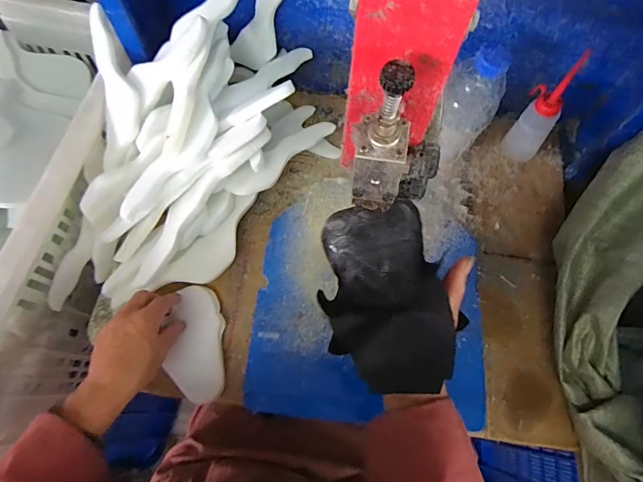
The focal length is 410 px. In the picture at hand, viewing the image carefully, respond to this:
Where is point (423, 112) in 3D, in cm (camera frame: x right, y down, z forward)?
(6.8, -8.6, 27.3)

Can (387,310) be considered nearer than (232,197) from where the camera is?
Yes

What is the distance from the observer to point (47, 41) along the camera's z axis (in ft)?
2.11

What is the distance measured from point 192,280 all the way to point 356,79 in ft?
1.28

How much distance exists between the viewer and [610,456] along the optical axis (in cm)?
45.4

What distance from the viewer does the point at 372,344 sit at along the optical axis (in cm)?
38.7

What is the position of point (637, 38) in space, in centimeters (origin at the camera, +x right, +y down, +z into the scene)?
(40.0, -25.6, 51.5)

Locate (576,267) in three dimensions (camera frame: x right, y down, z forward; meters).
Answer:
(0.309, 0.033, 0.493)

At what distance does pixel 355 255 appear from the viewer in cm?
39.8

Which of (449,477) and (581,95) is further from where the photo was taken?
(581,95)

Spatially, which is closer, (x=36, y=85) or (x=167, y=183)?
(x=167, y=183)

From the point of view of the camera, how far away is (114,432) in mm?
911

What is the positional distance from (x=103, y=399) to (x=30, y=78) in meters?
0.54

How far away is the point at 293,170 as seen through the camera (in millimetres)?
628

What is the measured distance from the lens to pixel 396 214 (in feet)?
1.31

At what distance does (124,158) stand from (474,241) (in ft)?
1.62

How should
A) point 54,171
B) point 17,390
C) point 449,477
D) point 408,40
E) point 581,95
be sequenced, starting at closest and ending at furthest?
1. point 408,40
2. point 449,477
3. point 54,171
4. point 17,390
5. point 581,95

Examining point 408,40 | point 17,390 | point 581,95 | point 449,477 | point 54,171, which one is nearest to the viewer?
point 408,40

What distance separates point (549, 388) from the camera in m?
0.52

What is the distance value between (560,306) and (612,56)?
0.35 meters

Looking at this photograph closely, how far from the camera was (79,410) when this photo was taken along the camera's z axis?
1.323 feet

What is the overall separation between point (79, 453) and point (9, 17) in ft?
2.09

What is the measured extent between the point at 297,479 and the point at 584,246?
45.9cm
